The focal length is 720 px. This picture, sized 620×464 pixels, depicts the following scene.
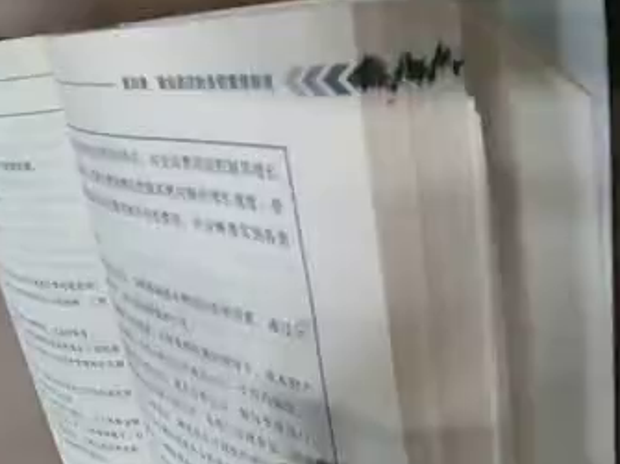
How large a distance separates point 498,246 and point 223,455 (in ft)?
0.318

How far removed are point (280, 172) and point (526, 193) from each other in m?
0.046

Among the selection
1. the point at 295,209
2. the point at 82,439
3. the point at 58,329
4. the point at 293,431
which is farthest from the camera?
the point at 82,439

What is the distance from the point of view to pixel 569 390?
0.447 feet

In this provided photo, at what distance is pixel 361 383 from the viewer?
14.6 centimetres

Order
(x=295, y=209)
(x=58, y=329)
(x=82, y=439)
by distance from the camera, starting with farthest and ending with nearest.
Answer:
(x=82, y=439) → (x=58, y=329) → (x=295, y=209)

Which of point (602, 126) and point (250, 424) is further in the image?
point (250, 424)

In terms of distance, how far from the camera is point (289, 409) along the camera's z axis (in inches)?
6.37

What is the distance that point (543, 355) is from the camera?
0.137 metres

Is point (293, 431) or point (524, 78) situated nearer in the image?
point (524, 78)

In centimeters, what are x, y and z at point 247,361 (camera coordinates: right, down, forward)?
(-1.5, 3.0, 16.7)

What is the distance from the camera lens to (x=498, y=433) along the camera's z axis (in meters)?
0.146

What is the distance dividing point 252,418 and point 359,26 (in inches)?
3.85

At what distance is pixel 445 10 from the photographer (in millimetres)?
121

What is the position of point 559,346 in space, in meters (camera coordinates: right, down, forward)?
(0.048, 0.022, 0.134)

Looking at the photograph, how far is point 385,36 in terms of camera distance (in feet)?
0.393

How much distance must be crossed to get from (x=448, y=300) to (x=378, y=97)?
1.62 inches

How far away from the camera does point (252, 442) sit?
0.176 meters

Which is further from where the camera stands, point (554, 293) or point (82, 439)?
point (82, 439)

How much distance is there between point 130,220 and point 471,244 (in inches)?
3.58

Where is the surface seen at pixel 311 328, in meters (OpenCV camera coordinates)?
(0.001, 0.020, 0.149)

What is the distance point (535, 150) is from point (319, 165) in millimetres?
39

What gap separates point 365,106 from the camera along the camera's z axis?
12.5 cm
